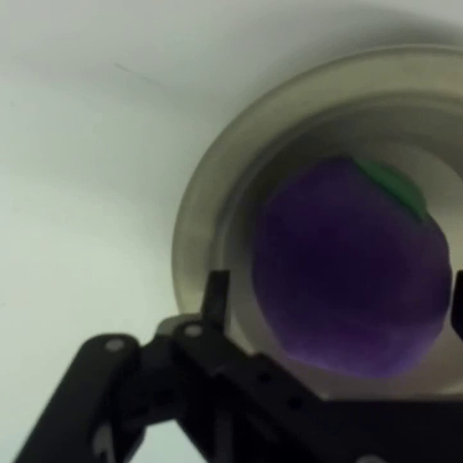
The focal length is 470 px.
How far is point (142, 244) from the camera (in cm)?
21.5
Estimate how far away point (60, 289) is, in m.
0.23
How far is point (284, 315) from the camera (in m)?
0.16
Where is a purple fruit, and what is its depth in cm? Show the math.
Position in the image: (353, 272)
Opposite edges: (262, 214), (433, 341)
Apparent size = sqrt((433 - 262)**2 + (341 - 214)**2) = 213 px
Real size ~ 7.0 cm
Depth = focal length * real size / apparent size = 470 * 7.0 / 213 = 15.4 cm
